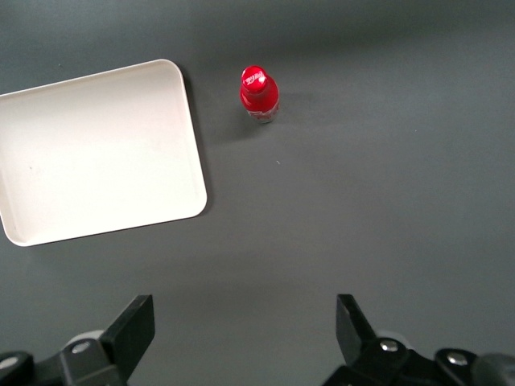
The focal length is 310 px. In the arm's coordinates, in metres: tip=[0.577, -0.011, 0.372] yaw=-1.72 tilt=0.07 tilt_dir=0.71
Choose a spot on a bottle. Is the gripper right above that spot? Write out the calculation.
Bottle: pixel (258, 90)
Spot straight below the gripper: (267, 205)
Error right in the image ≈ -0.002 m
Error up in the image ≈ 0.153 m
Image right, in the arm's axes = (cos(yaw), sin(yaw)) = (cos(-1.72), sin(-1.72)) = (-0.149, -0.989)
Image up, in the arm's axes = (-sin(yaw), cos(yaw)) = (0.989, -0.149)
Move = error right · image right + error up · image up = -0.002 · (-0.149, -0.989) + 0.153 · (0.989, -0.149) = (0.152, -0.021) m
New position = tip + move = (0.577, -0.011) + (0.152, -0.021) = (0.729, -0.032) m
Length of the move = √(0.152² + (-0.021)²) = 0.153 m
Lined up (within 0.02 m)? 0.153 ≥ 0.02, so no
